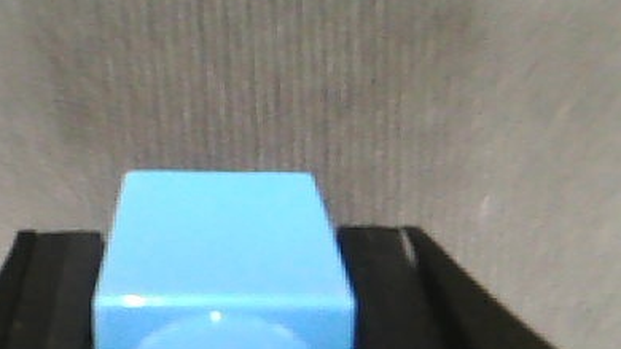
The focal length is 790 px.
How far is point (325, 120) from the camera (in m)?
0.160
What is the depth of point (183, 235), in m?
0.097
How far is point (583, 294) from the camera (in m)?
0.164
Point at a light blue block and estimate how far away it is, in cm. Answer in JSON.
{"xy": [225, 301], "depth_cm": 8.6}
